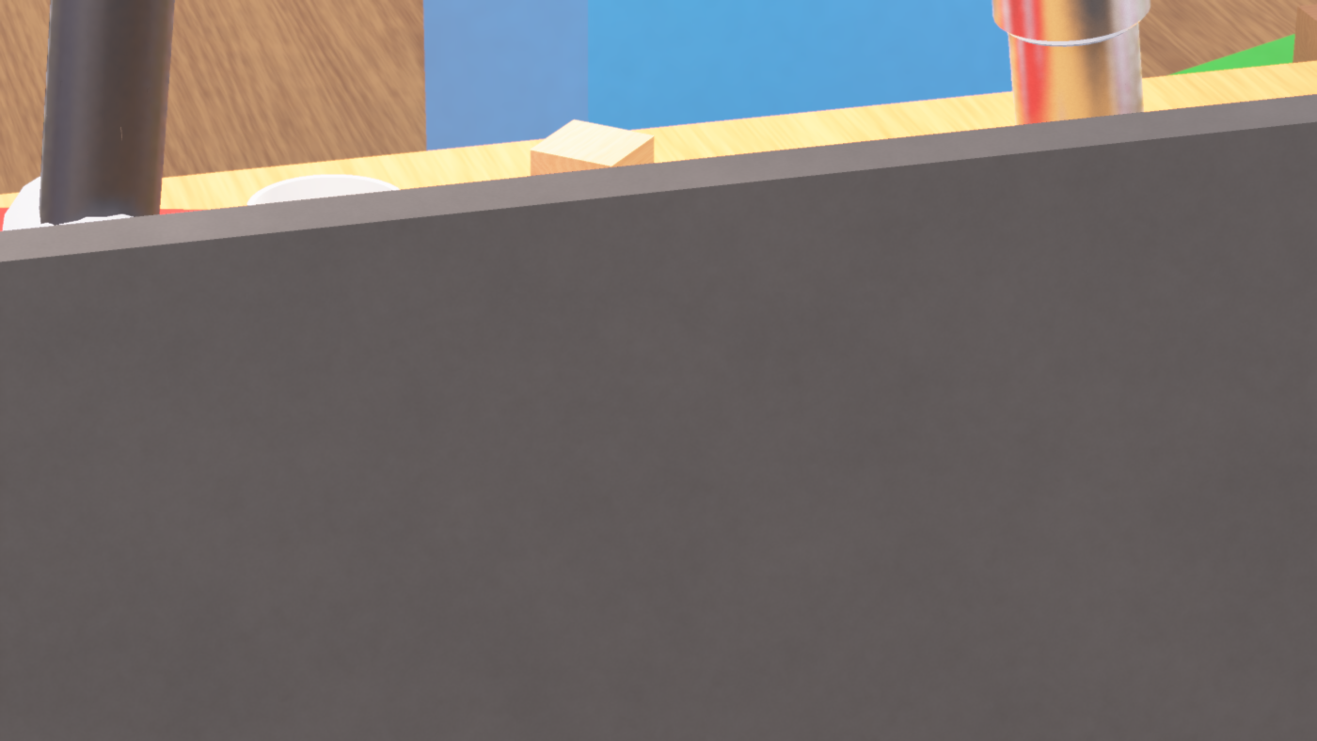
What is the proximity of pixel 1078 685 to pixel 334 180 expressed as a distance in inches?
31.27

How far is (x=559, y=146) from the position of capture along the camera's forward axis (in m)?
1.91

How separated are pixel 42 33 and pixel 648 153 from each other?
2.86 meters

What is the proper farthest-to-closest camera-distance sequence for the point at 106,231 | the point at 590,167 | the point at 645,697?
1. the point at 590,167
2. the point at 645,697
3. the point at 106,231

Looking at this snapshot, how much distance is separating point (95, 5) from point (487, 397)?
447 mm

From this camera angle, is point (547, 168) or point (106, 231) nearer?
point (106, 231)

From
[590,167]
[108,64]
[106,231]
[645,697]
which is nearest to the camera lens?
[106,231]

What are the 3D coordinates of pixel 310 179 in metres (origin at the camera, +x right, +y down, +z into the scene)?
(-0.171, -0.094, 1.789)

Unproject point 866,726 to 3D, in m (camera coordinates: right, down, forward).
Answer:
(0.061, 0.103, 1.058)

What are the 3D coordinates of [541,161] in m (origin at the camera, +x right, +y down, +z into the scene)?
(-0.061, -0.109, 1.901)

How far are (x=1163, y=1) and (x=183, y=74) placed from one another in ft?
4.22

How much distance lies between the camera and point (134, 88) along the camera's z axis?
138.3 cm

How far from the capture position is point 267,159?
426.6 centimetres

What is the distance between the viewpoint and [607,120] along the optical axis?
3.38 m

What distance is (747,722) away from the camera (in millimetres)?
1045

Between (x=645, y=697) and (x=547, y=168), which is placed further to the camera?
(x=547, y=168)

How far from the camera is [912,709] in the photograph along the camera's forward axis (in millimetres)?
1060

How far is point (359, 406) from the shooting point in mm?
968

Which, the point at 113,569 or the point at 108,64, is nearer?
the point at 113,569

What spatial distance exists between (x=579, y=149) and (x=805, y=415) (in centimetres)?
90.7

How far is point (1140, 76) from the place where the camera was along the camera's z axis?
1.56 meters

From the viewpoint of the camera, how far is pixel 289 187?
5.856 feet

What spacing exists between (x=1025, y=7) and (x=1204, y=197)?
0.52 meters
